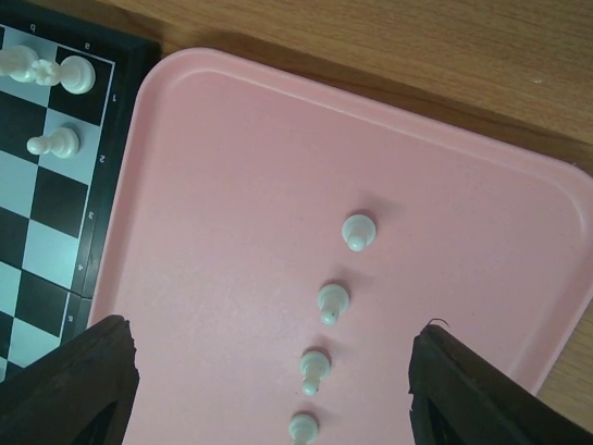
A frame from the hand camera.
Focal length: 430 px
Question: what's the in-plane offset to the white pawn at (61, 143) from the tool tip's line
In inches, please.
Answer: Needs 4.3in left and 0.1in up to point at the white pawn at (61, 143).

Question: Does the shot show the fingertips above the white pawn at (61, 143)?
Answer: No.

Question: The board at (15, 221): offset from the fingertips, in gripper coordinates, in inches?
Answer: In the end effector's own frame, reaching the board at (15, 221) takes a move of 5.8in left, 1.7in down and 5.2in forward.

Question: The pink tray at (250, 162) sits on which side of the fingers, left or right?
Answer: left

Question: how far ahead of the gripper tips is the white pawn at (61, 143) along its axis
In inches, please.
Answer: I'd say 5.1in.

